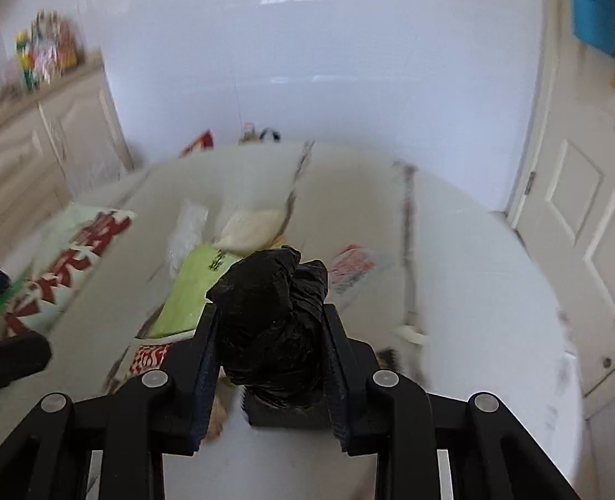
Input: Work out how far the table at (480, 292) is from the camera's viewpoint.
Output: That's 21.8 cm.
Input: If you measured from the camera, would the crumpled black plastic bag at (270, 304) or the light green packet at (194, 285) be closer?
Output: The crumpled black plastic bag.
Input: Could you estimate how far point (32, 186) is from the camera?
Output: Somewhere near 69.2 cm.
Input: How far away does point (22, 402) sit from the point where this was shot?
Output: Around 15.6 cm.
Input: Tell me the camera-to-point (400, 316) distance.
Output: Point (400, 316) sits about 21.0 cm away.
